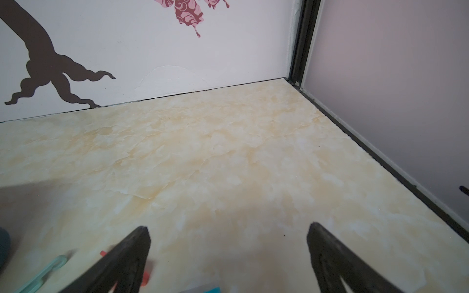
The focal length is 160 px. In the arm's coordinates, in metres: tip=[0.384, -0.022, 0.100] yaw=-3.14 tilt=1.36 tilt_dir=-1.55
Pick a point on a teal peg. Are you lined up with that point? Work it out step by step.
Teal peg: pixel (43, 275)
Going straight down, the gripper lands at: (237, 284)
Offset right in the picture ≈ -0.189 m
Offset up in the picture ≈ 0.004 m
Picture right, in the arm's axes = (cos(yaw), sin(yaw)) = (cos(-3.14), sin(-3.14)) = (-1.000, -0.002)
Picture up, in the arm's axes = (-sin(yaw), cos(yaw)) = (0.002, -1.000)
Move = offset right × picture right + offset up × picture up = -0.189 × (-1.000, -0.002) + 0.004 × (0.002, -1.000) = (0.189, -0.004) m
New position = tip + move = (0.384, -0.022) + (0.189, -0.004) = (0.573, -0.026) m
Distance to move = √(0.189² + (-0.004)²) = 0.189 m
Lined up (within 0.02 m)? 0.189 ≥ 0.02, so no
